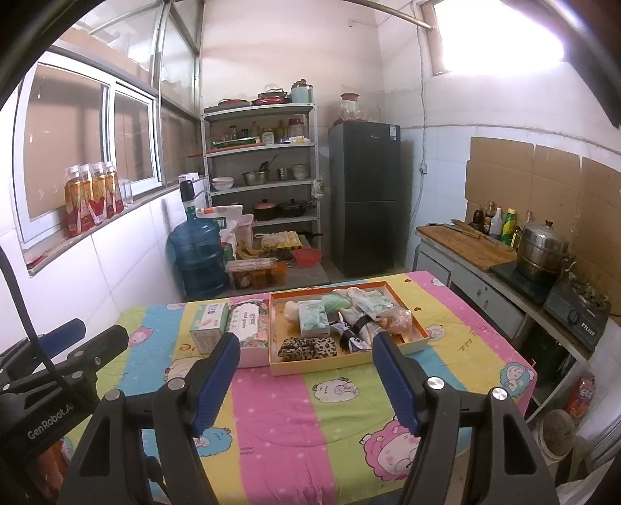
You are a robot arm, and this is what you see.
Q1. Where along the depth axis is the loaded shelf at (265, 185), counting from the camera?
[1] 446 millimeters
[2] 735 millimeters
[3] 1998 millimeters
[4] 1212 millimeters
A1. [3]

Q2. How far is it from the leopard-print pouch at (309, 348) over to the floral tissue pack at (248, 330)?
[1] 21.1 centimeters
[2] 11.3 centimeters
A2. [2]

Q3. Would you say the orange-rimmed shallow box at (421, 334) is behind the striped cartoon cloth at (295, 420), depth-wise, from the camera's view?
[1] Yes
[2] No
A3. [1]

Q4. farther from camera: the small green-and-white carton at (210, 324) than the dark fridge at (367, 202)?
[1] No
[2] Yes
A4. [1]

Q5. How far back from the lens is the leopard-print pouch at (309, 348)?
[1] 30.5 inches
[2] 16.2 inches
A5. [2]

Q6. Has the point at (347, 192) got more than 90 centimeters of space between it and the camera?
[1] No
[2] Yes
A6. [2]

